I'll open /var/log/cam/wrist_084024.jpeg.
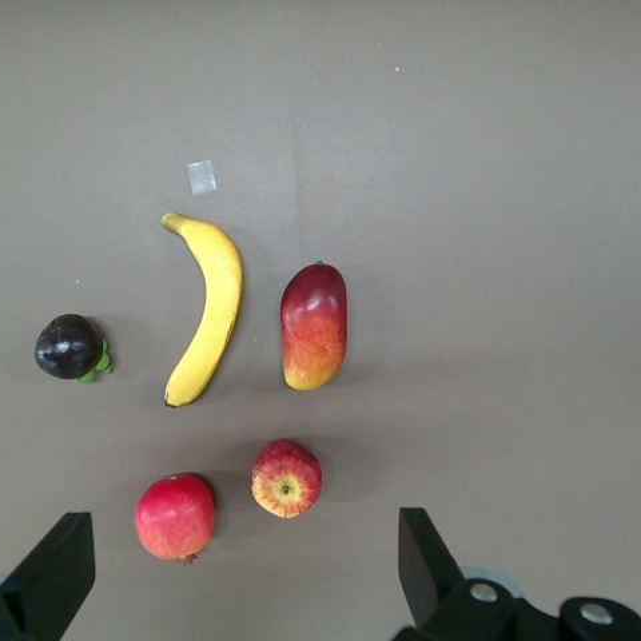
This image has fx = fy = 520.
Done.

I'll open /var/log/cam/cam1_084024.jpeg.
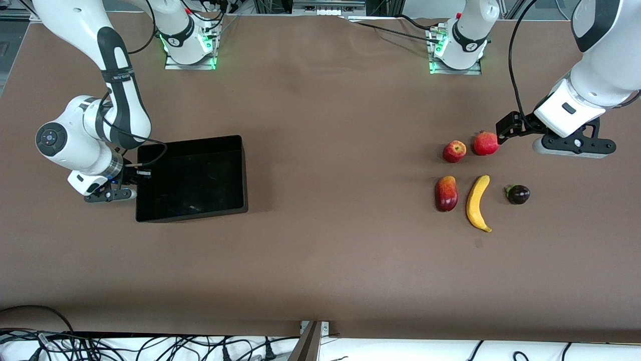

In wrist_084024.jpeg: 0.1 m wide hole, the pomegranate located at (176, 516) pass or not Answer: Yes
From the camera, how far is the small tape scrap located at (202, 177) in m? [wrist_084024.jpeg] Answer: 0.506
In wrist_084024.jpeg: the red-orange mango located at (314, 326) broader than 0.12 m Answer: No
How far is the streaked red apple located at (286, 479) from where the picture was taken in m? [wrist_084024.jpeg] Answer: 0.481
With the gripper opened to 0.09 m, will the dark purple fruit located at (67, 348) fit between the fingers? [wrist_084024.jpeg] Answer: Yes
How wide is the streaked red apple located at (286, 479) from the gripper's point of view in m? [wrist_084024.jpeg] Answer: 0.068
